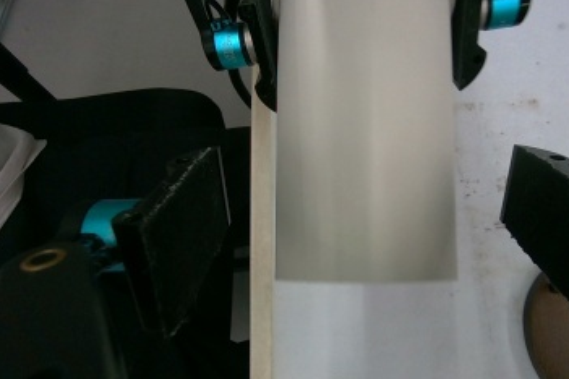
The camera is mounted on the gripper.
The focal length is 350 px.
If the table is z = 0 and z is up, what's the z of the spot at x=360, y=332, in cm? 0.0 centimetres.
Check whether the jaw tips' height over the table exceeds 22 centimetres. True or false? False.
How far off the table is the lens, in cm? 24.9 centimetres.
